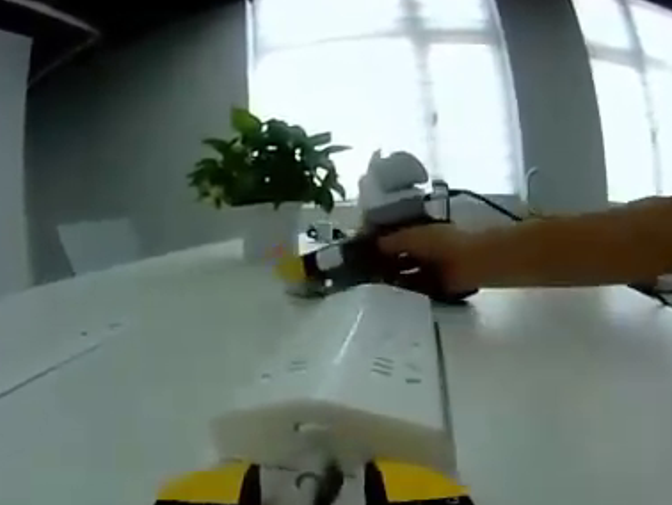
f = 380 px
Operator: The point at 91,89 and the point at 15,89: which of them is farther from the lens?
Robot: the point at 91,89
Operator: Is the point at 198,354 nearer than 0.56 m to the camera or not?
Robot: yep
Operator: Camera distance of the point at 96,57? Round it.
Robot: 2.5 m
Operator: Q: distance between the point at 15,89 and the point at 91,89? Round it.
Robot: 0.8 m
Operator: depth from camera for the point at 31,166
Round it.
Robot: 2.7 m
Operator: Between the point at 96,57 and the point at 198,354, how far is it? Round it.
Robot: 3.5 m
